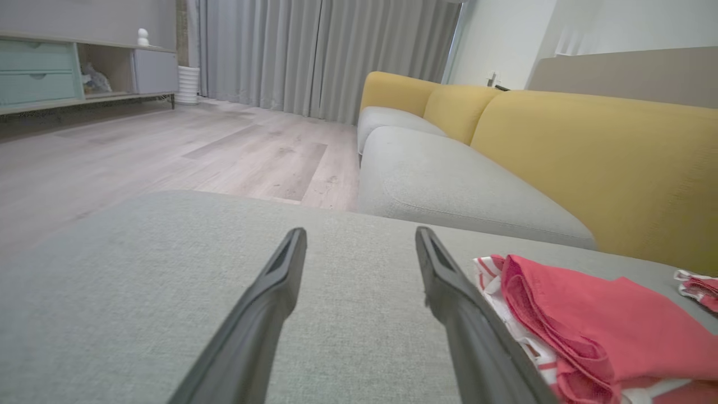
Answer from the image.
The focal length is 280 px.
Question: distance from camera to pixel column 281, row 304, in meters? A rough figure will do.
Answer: 0.08

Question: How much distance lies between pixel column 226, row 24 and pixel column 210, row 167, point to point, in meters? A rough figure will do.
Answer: 2.64

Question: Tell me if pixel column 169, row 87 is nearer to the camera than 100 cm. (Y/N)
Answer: N.

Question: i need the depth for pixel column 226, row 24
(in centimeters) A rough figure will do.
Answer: 306

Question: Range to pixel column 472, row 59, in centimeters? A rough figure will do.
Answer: 253

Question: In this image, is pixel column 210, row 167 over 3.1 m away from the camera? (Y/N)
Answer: N.

